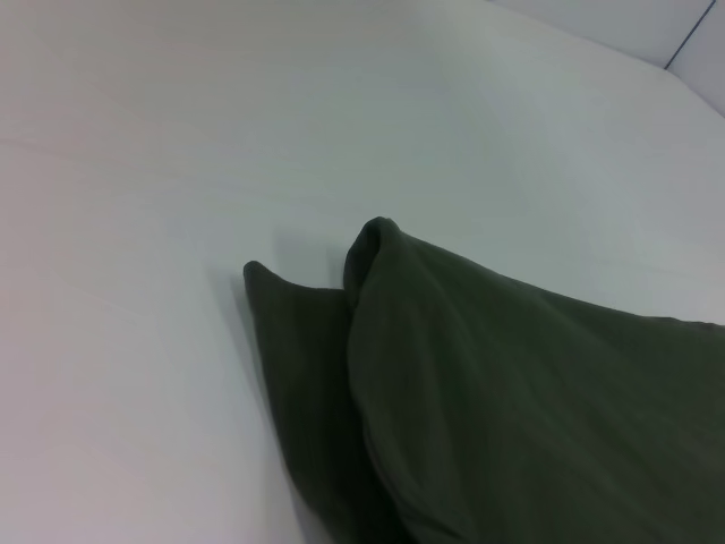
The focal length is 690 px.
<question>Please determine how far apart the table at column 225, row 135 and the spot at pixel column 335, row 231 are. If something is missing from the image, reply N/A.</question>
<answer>My estimate is 97 mm.</answer>
